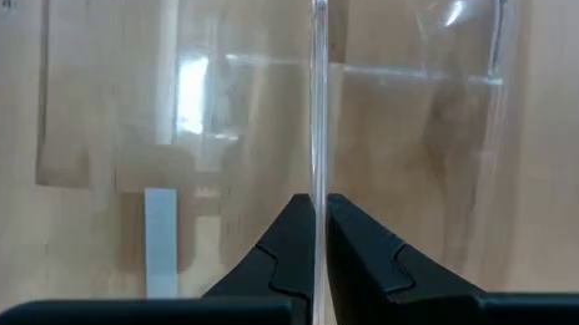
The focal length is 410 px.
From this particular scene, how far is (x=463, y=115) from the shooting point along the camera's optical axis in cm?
12.1

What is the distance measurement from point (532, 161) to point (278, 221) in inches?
3.33

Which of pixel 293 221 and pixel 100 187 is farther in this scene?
pixel 100 187

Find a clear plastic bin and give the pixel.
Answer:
[318,87]

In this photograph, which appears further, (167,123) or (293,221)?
(167,123)

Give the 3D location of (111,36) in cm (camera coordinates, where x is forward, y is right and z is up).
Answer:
(11.5, -5.1, 3.6)

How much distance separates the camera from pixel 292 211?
0.10 m

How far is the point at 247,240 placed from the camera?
0.409 ft

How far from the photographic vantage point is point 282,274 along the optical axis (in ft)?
0.22

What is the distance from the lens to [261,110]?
119 millimetres

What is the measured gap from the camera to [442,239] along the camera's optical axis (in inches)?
4.97

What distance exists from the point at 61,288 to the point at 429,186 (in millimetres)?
116

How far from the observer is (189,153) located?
0.12 metres

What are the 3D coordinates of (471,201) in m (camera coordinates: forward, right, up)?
(0.125, 0.055, -0.012)

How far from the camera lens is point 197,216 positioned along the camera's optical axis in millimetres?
123

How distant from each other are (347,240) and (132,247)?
0.07 metres

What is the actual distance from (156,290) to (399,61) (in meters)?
0.10
